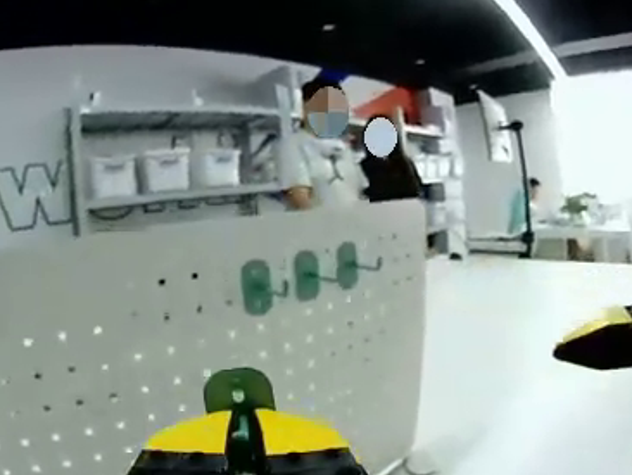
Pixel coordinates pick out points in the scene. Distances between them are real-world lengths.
Distance (pixel (x=239, y=417), pixel (x=472, y=368))	0.749m
pixel (x=239, y=417) vs pixel (x=472, y=368) closest	Pixel (x=239, y=417)
depth of pixel (x=277, y=261)	0.302m
pixel (x=524, y=183) camera depth	1.782m
pixel (x=56, y=348) vs pixel (x=154, y=88) nearer	Pixel (x=56, y=348)
pixel (x=330, y=220) camera distance	0.341m
straight-line distance pixel (x=524, y=183) to pixel (x=277, y=261)	1.929m
